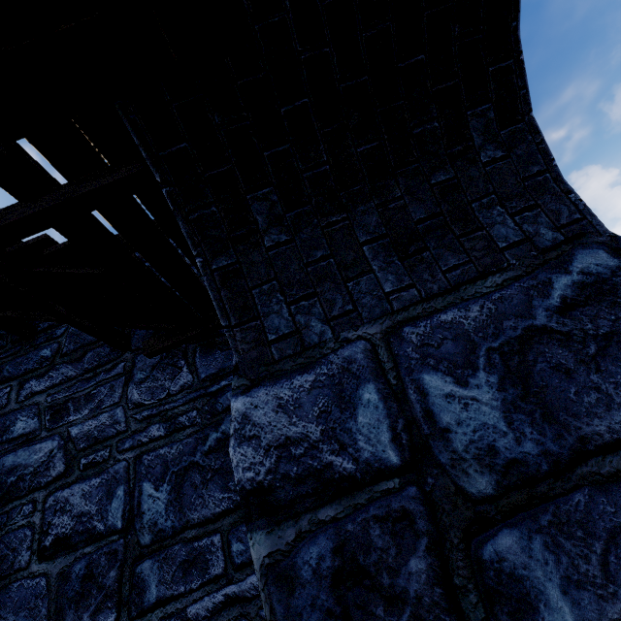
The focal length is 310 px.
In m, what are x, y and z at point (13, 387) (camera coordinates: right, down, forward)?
(-3.60, 0.94, 3.76)

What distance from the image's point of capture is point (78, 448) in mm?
3270

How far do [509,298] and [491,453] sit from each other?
0.76 m

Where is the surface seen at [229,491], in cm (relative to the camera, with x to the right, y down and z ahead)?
(-74, 166, 284)

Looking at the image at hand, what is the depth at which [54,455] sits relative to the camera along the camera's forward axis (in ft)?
10.8

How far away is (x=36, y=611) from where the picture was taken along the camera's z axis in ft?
8.71

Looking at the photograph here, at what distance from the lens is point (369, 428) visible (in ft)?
4.58

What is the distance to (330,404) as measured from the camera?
58.0 inches

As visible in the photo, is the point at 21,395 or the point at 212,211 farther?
the point at 21,395

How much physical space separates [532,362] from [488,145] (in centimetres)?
127

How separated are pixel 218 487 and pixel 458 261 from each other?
9.14 feet

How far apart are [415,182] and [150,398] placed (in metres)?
3.32

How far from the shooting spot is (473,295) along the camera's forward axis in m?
1.61

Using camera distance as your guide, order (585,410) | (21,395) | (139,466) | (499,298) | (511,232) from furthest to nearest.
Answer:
(21,395) > (139,466) > (511,232) > (499,298) > (585,410)

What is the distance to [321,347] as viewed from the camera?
1.61 metres

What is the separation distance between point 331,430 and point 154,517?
8.15 feet

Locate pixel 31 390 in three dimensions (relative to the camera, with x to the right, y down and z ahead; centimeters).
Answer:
(-333, 95, 370)

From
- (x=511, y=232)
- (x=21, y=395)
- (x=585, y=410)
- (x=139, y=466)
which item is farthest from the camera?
(x=21, y=395)

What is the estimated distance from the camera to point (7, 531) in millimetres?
3000

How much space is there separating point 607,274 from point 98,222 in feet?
9.73

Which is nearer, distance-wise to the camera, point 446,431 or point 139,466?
point 446,431

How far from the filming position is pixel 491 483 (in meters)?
1.23

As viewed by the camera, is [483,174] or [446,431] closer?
[446,431]
